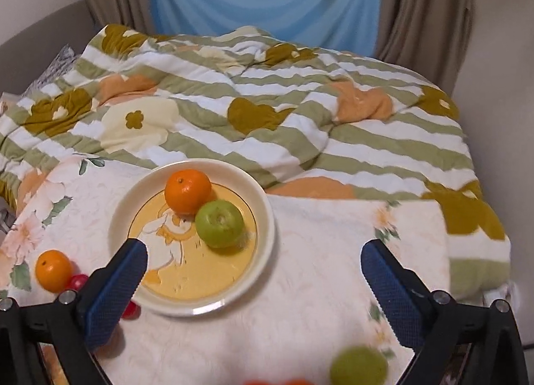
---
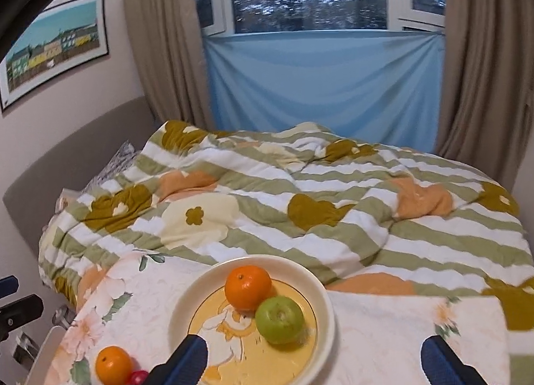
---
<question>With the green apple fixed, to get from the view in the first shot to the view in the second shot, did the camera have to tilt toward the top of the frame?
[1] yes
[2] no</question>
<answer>1</answer>
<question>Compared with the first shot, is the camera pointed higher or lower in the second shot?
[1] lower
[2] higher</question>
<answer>2</answer>
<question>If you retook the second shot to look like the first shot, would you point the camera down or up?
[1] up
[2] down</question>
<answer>2</answer>
